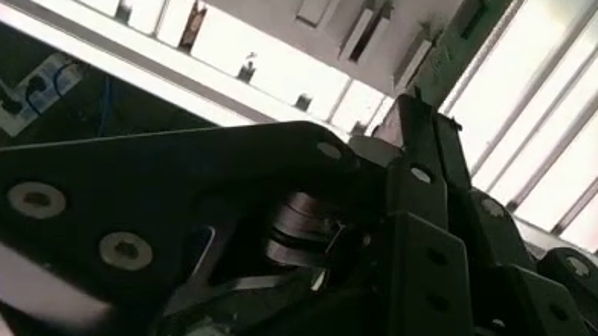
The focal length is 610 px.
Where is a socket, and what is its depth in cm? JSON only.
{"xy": [11, 124], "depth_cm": 132.6}
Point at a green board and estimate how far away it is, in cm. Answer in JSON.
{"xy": [441, 58], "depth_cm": 17.1}
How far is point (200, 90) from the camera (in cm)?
38.7
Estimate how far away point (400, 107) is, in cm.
16.3
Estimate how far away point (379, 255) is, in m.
0.097
